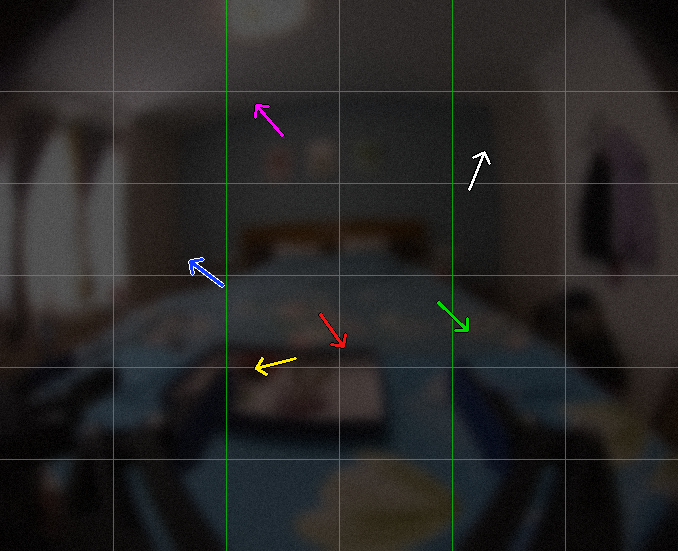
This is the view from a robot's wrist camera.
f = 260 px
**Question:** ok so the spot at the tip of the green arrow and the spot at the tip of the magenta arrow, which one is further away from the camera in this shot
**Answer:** spot at the tip of the magenta arrow

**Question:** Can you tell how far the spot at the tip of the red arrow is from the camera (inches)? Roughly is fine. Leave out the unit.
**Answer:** 26

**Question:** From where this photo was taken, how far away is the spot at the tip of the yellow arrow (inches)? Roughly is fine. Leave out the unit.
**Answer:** 15

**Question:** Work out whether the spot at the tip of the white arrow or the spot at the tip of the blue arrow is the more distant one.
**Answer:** spot at the tip of the blue arrow

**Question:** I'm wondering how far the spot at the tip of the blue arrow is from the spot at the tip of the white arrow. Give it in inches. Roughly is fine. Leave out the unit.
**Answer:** 135

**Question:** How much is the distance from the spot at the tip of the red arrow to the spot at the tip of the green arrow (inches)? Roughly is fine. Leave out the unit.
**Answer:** 17

